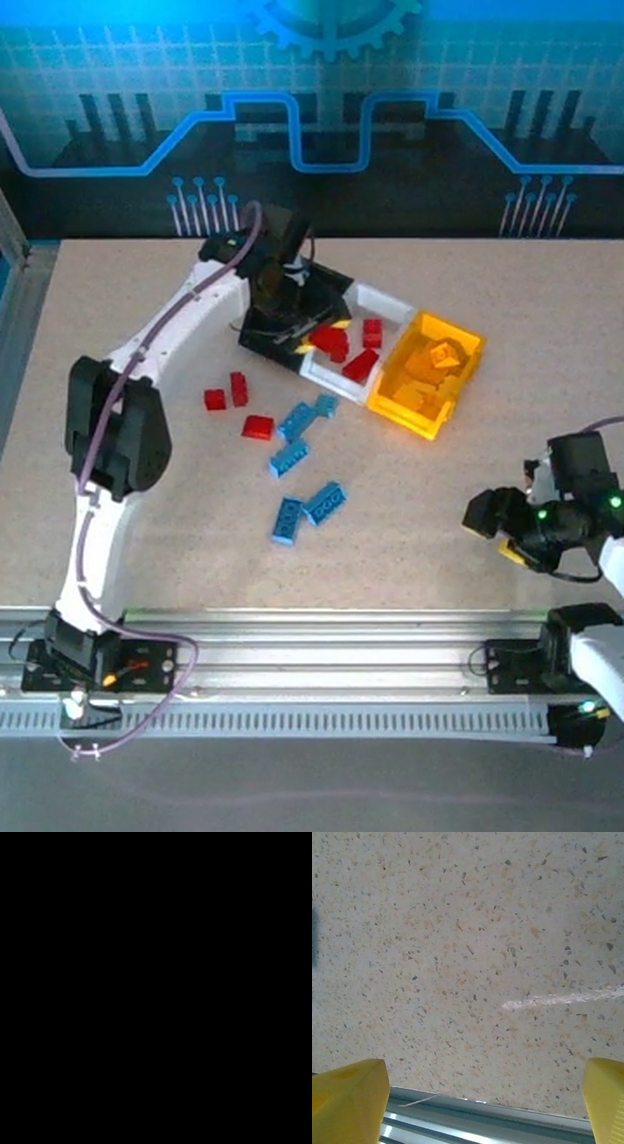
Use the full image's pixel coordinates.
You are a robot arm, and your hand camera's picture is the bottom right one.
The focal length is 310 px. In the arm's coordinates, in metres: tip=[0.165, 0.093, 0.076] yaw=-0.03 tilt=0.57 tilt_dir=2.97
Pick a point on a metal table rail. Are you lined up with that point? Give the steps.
Metal table rail: at (487, 1109)
Going straight down, the gripper lands at: (561, 986)
Gap right in the picture ≈ -0.047 m
Gap up in the picture ≈ -0.113 m
Picture right, in the arm's axes = (cos(yaw), sin(yaw)) = (cos(-0.03), sin(-0.03)) = (1.000, -0.030)
Picture up, in the arm's axes = (-sin(yaw), cos(yaw)) = (0.030, 1.000)
Move = gap right * picture right + gap up * picture up = -0.047 * (1.000, -0.030) + (-0.113) * (0.030, 1.000) = (-0.050, -0.112) m
Target = tip + move = (0.165, 0.093) + (-0.050, -0.112) = (0.115, -0.019) m
Length of the move = sqrt((-0.050)^2 + (-0.112)^2) = 0.123 m
Lined up (within 0.02 m)? 0.123 >= 0.02, so no
